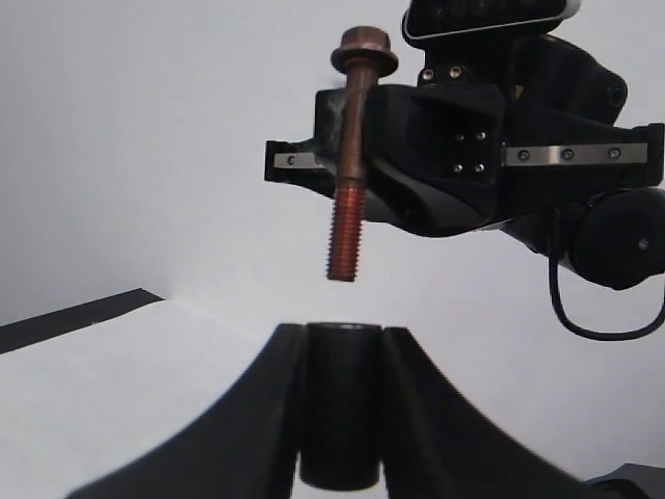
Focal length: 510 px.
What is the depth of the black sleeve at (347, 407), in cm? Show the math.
Physical size ≈ 1.6 cm
Opposite edges: (304, 406), (379, 408)
Apparent size = √((379 - 304)² + (408 - 406)²) = 75 px
Distance = focal length · physical size / apparent size = 510 · 1.6 / 75 = 10.9 cm
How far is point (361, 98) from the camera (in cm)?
15.0
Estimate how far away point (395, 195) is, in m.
0.19
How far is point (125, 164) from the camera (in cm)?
87.9
